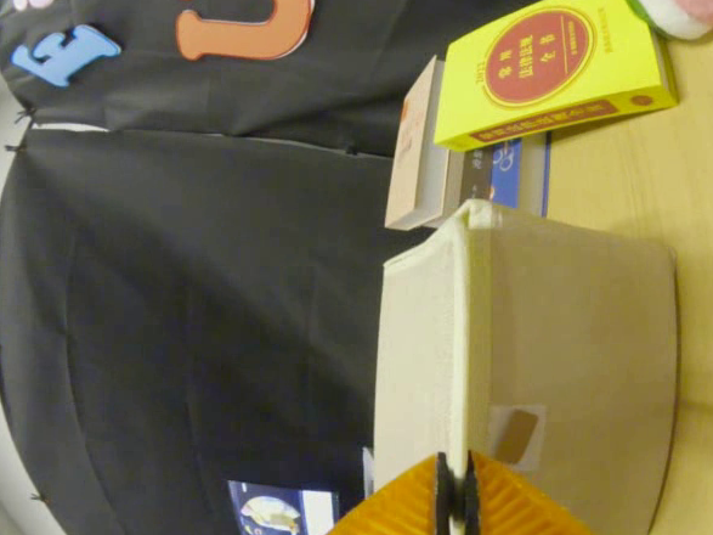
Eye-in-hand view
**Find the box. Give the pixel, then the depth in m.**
(576, 375), 0.162 m

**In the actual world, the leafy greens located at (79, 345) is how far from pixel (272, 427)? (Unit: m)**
Leafy greens not visible.

